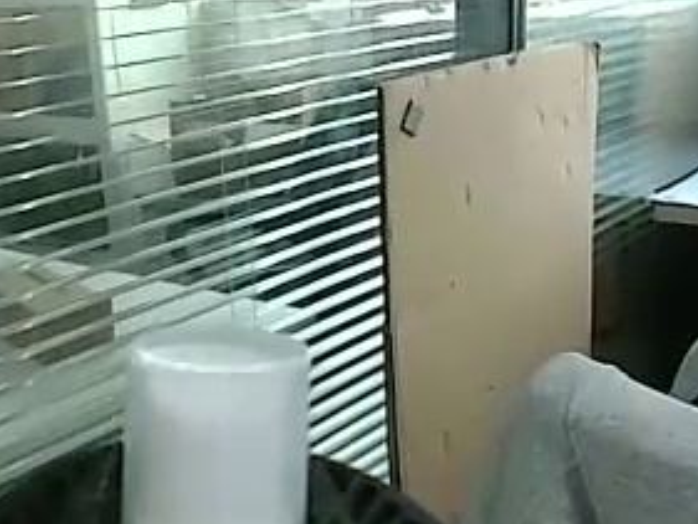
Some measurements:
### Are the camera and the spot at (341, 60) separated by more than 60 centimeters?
yep

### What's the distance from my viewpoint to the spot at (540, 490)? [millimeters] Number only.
528

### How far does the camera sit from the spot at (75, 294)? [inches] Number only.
34.3

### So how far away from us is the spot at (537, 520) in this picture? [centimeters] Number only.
53.0

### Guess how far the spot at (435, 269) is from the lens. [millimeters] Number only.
1166

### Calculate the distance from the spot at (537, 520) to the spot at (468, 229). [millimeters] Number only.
691

